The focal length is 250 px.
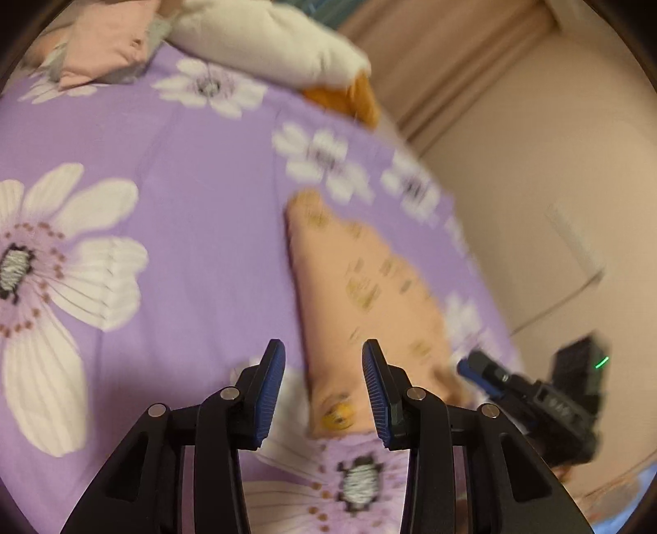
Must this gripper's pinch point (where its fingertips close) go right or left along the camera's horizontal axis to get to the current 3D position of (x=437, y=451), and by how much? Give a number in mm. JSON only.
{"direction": "right", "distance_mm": 28}

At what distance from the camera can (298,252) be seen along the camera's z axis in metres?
0.247

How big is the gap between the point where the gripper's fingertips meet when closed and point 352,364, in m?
0.079

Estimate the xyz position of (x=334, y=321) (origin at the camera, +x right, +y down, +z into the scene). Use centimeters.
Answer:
(0.6, 3.3, 21.8)

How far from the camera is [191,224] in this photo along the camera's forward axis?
19.2cm

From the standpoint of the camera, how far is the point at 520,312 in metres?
0.868

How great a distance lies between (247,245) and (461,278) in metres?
0.489

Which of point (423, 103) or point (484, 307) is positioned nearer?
point (484, 307)

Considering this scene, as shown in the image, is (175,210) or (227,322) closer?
(227,322)

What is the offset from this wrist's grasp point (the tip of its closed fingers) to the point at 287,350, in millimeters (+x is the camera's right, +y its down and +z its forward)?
(-30, 15, 52)

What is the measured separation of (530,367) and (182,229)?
120.3 centimetres

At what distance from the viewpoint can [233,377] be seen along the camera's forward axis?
14.4 centimetres

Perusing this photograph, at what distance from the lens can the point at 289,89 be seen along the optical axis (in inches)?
18.52

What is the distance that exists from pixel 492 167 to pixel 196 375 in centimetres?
149.8

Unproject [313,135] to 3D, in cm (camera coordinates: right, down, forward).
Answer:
(-3.4, -33.4, 50.6)

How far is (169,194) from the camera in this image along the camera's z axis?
19.4 cm

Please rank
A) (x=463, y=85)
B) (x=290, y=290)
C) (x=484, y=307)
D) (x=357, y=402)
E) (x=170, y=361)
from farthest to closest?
(x=463, y=85) → (x=484, y=307) → (x=290, y=290) → (x=357, y=402) → (x=170, y=361)

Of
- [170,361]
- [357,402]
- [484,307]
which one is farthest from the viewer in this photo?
[484,307]

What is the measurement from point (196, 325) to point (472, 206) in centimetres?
138.3

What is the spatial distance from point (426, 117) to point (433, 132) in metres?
0.118

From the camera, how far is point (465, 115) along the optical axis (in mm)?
1203

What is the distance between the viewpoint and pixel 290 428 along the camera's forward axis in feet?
0.473

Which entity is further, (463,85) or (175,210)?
(463,85)

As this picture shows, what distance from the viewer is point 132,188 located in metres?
0.169

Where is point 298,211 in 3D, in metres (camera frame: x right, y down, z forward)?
(-0.035, -0.084, 0.287)

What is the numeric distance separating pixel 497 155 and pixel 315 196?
51.49 inches

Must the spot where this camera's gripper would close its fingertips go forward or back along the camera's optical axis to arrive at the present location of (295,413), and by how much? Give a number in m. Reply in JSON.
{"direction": "forward", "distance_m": 0.023}
